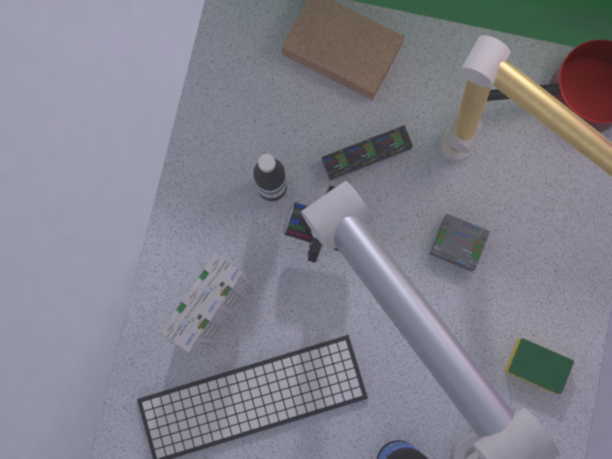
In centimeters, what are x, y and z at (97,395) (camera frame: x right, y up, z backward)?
(-59.8, -47.5, -259.0)

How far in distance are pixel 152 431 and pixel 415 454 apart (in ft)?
1.750

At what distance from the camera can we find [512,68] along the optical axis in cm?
137.0

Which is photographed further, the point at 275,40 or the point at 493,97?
the point at 275,40

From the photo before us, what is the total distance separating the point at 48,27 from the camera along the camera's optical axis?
9.028 ft

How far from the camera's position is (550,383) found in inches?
68.48

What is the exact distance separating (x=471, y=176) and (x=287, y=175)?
37.6 centimetres

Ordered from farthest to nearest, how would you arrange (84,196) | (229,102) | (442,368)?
(84,196), (229,102), (442,368)

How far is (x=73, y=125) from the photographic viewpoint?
2.706m

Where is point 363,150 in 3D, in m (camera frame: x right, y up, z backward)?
(0.116, 0.159, -1.812)

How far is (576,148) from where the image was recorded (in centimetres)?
140.3

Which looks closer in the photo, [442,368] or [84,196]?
[442,368]

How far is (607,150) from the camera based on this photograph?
1.392 metres

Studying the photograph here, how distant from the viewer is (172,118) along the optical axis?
2707 millimetres

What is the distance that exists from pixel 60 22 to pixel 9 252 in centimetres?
71.7

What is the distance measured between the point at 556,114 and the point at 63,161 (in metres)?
1.716

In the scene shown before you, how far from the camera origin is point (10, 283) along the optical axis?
263.8 centimetres
